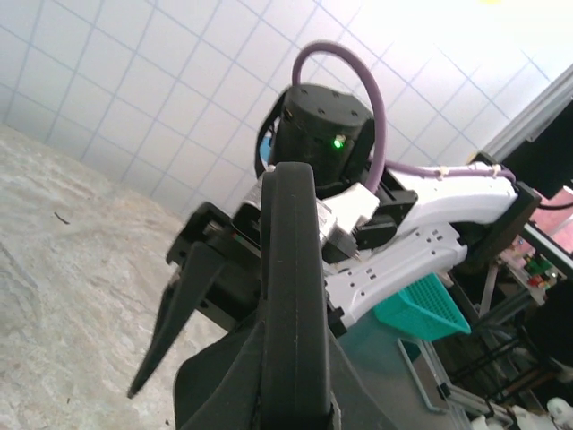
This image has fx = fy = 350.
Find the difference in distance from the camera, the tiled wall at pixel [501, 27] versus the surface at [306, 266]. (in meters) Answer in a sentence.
The depth of the tiled wall at pixel [501, 27] exceeds that of the surface at [306, 266] by 0.545 m.

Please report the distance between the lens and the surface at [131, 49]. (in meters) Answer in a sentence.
Along the camera's viewing axis, the surface at [131, 49] is 0.583 m out.

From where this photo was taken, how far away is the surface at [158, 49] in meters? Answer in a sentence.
In this image, the depth of the surface at [158, 49] is roughly 0.586 m.

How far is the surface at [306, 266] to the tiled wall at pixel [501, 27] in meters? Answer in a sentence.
The 3D distance between the surface at [306, 266] and the tiled wall at pixel [501, 27] comes to 0.749 m.

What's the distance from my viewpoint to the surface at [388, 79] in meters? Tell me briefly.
The depth at the surface at [388, 79] is 0.647 m.

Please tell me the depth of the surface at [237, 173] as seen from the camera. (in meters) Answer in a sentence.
The range from the camera to the surface at [237, 173] is 0.718 m.

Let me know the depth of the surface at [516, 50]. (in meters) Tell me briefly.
The surface at [516, 50] sits 0.639 m from the camera.

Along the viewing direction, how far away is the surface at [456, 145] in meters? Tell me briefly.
The depth of the surface at [456, 145] is 0.730 m.

